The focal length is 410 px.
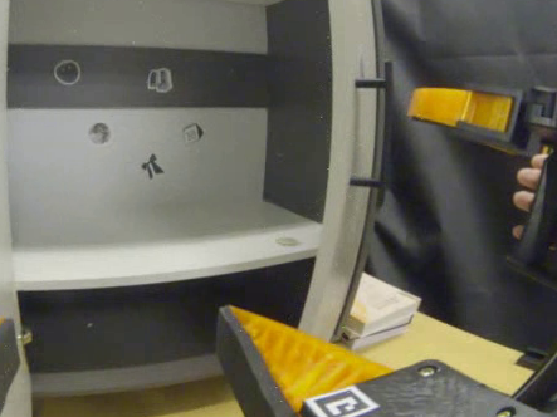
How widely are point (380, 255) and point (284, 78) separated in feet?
2.874

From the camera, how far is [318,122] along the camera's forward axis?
0.691 m

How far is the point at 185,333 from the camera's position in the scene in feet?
2.273

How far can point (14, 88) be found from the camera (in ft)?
1.728

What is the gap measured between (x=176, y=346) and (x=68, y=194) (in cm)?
36.8

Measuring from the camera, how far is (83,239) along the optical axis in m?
0.548

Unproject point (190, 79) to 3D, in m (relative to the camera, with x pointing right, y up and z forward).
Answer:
(-0.159, 0.275, 0.710)

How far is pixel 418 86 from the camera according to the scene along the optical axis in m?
1.205

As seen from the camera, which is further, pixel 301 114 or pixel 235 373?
pixel 301 114

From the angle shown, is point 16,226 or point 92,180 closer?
point 16,226

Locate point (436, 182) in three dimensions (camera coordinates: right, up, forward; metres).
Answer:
(0.514, 0.057, 1.218)

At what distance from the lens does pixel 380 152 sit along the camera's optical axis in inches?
21.68

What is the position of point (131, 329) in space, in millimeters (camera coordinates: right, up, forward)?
(-237, -257, 667)

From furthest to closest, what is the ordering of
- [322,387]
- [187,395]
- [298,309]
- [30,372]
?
[298,309] → [187,395] → [30,372] → [322,387]

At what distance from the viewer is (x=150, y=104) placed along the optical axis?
2.226ft

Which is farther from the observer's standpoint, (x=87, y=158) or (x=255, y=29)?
(x=255, y=29)

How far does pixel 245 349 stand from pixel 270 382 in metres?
0.022

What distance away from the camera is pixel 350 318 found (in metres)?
0.764

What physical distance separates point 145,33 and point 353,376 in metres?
0.711

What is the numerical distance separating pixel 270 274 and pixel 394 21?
3.261 ft

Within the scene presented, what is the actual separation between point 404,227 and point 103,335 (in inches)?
39.61

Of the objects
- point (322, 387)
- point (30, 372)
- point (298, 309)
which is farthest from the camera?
point (298, 309)

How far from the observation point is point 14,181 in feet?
1.897
